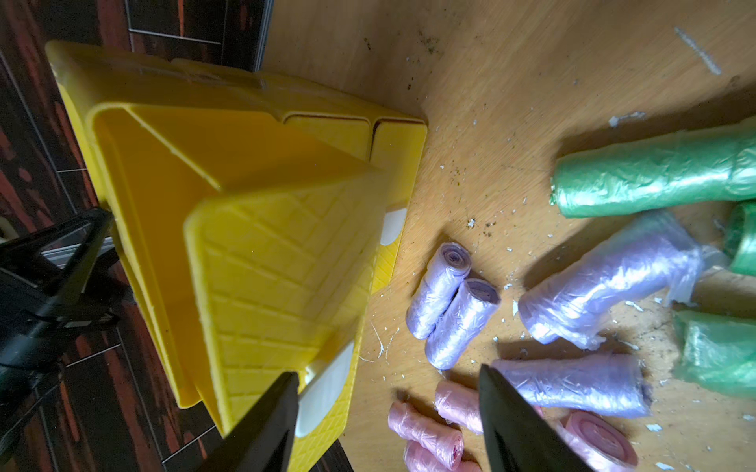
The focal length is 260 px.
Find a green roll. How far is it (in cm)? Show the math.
Pixel: (681, 168)
Opposite edges: (650, 138), (660, 207)
Size in pixels = √((660 - 650)² + (207 - 138)²) = 70 px
True size ≈ 3.6 cm
Depth = focal length × true size / size in pixels = 260 × 3.6 / 70 = 13.4 cm
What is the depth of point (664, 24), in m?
0.145
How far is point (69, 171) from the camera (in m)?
0.421
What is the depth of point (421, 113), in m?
0.256
